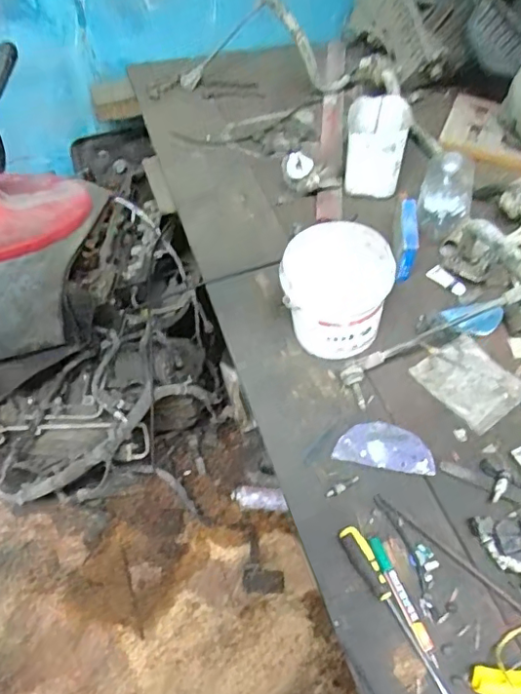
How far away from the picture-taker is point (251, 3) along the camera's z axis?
1.352 m

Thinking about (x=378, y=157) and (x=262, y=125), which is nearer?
(x=378, y=157)

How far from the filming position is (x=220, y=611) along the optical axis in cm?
132.8

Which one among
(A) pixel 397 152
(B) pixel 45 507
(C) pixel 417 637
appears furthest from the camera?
(B) pixel 45 507

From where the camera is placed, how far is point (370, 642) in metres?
0.648

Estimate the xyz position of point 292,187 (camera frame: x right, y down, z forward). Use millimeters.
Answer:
(64, -320, 1103)

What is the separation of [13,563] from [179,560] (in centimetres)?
41.1

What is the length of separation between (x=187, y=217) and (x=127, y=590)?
3.014 feet

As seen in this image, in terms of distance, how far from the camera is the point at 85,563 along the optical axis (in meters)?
1.381

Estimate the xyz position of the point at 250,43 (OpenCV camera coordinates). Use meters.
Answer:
(-0.026, -0.777, 1.408)

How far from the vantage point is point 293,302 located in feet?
2.672

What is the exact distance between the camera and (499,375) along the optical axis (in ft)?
2.804

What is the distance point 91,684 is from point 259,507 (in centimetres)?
54.7

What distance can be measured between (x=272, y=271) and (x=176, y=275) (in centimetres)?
53.9

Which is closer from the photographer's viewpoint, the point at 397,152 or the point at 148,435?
the point at 397,152

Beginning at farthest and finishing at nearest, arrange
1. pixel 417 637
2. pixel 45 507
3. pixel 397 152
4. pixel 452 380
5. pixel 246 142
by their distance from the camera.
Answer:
1. pixel 45 507
2. pixel 246 142
3. pixel 397 152
4. pixel 452 380
5. pixel 417 637

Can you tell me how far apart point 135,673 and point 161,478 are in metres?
0.452

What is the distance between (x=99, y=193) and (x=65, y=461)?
63.2 cm

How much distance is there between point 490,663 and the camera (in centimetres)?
62.5

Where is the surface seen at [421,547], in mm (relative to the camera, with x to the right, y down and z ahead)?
(207, 257, 706)

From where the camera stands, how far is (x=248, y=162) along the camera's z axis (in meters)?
1.236

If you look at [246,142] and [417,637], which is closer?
[417,637]

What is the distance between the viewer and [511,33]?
3.650 feet
